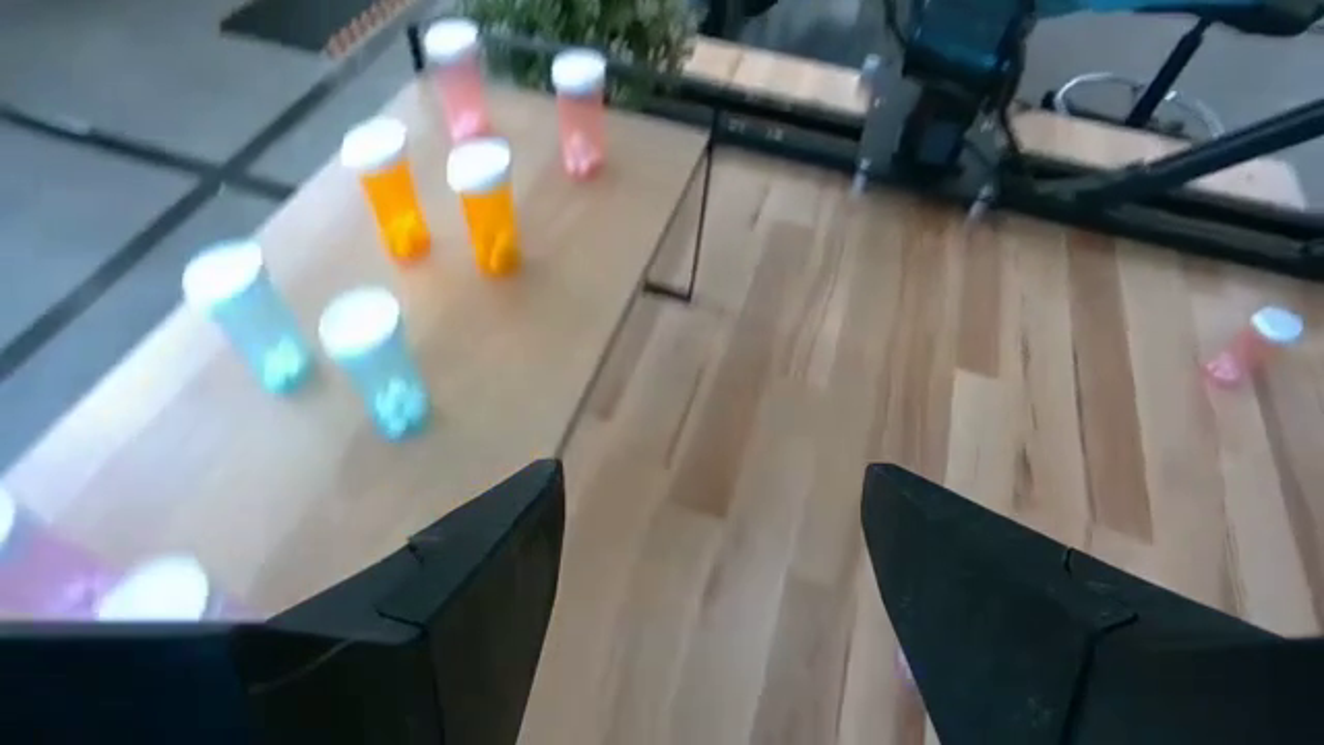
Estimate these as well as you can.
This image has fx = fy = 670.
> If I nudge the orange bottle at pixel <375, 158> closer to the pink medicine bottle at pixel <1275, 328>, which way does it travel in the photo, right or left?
right
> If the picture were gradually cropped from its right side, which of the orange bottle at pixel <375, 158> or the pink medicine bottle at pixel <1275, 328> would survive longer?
the orange bottle
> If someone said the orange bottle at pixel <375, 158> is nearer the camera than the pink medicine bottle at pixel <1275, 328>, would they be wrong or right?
right
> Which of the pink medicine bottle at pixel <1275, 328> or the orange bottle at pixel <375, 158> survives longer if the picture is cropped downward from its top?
the pink medicine bottle
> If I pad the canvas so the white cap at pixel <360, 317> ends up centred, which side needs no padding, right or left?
right
